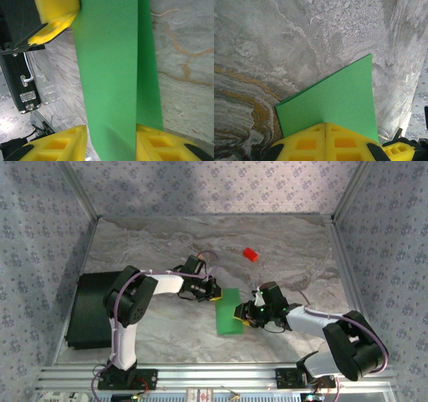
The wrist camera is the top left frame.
<question>What distance is pixel 83,57 from the camera at? Measure in centimetres. Roughly is fine.</question>
<answer>Roughly 14 cm.</answer>
<question>Estimate how far from the lens pixel 36,92 is. Measure in centimetres. Roughly is fine.</question>
<answer>Roughly 42 cm.</answer>
<question>Distance of the paper located at 107,67 from the lens? Measure in centimetres. Roughly is fine.</question>
<answer>Roughly 11 cm.</answer>
<question>For this image, determine the depth of the case located at 20,83. Measure in centimetres. Roughly is fine.</question>
<answer>Roughly 39 cm.</answer>
<question>Given pixel 102,85 and pixel 28,74, return the one farther from the camera.</question>
<answer>Pixel 28,74.</answer>
